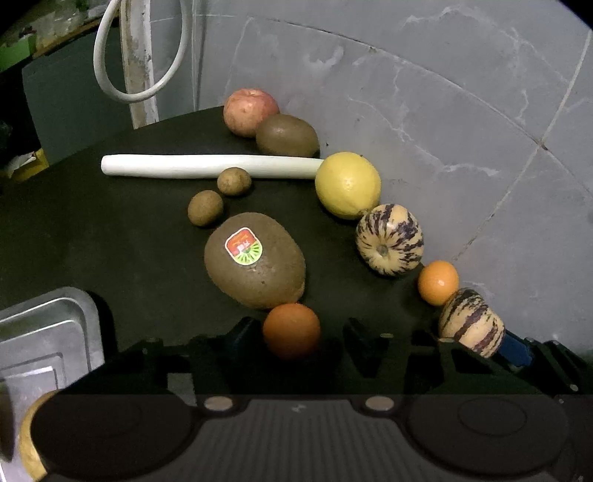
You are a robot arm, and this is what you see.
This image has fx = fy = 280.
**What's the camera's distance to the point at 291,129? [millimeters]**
approx. 250 mm

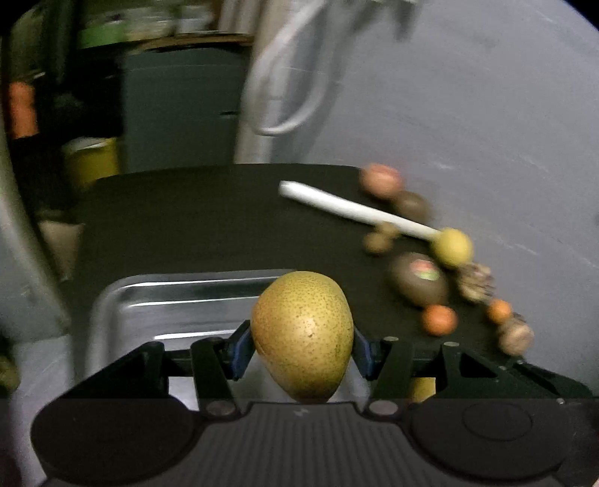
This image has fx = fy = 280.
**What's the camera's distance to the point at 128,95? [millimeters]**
approx. 682 mm

